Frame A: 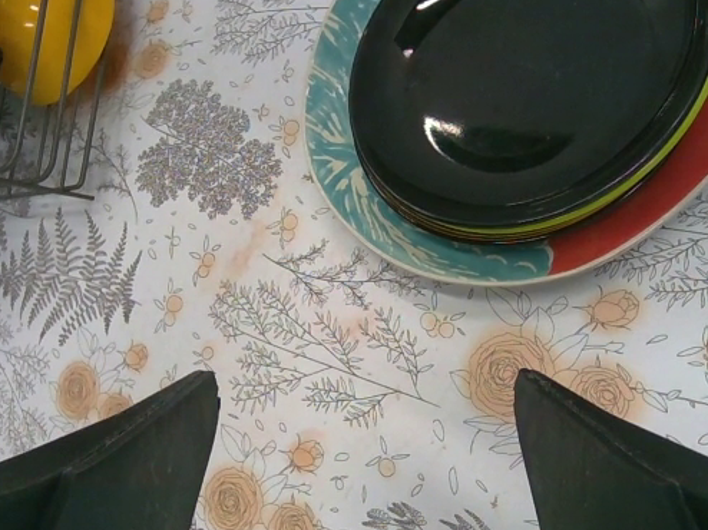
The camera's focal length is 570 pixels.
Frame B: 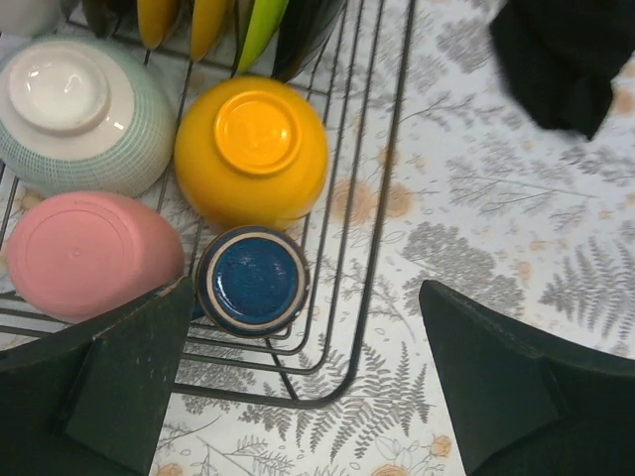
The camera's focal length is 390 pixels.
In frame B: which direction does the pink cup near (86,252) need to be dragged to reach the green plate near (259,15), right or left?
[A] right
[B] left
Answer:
A
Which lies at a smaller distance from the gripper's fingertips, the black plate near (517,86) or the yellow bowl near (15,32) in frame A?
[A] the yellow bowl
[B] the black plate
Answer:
B
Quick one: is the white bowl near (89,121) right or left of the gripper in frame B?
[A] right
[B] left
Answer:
B
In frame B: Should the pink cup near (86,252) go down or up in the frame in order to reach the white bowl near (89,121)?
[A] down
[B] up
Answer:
B
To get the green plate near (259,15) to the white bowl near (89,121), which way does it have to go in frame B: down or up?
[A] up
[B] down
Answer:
B
